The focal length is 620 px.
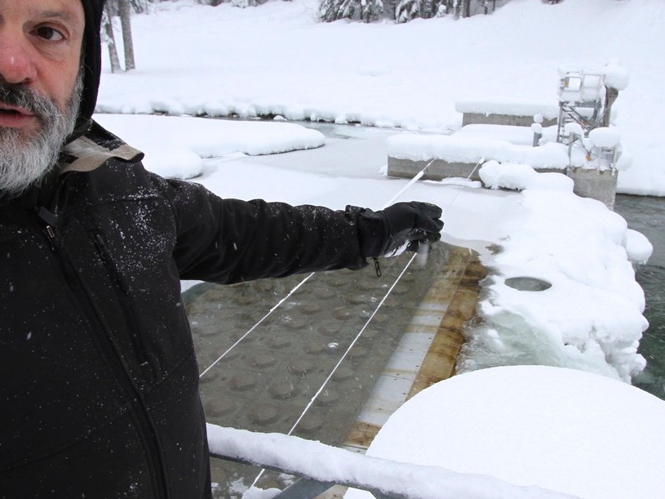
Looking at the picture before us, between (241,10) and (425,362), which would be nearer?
(425,362)

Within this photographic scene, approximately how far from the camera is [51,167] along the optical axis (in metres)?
1.30

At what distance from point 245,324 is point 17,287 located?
487 centimetres

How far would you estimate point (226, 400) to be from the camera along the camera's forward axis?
4907mm

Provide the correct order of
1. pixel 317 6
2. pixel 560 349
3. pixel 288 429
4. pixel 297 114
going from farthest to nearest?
pixel 317 6 → pixel 297 114 → pixel 560 349 → pixel 288 429

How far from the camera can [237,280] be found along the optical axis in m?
2.12

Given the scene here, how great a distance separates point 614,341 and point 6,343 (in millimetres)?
5840

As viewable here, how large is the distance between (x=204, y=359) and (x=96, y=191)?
13.9ft

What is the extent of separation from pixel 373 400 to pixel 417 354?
2.45ft

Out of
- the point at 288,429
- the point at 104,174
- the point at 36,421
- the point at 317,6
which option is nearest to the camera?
the point at 36,421

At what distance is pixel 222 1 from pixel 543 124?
124 ft

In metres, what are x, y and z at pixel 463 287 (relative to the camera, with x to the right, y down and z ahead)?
(1.42, 0.40, 6.56)

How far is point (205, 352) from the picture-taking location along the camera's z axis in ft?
18.1

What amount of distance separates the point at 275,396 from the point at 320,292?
1689mm

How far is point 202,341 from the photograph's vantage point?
18.6ft

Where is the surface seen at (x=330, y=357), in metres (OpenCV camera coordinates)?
(0.00, 0.93, 5.40)

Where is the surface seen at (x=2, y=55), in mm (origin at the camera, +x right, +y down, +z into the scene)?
(-598, -355, 1201)

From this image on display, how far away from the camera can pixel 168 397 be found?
1.34 meters

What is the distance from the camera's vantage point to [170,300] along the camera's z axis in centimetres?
143

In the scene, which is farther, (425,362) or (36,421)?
(425,362)

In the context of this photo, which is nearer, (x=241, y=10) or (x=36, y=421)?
(x=36, y=421)

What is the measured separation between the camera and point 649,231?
11.8 meters

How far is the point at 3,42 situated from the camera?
1.21 metres
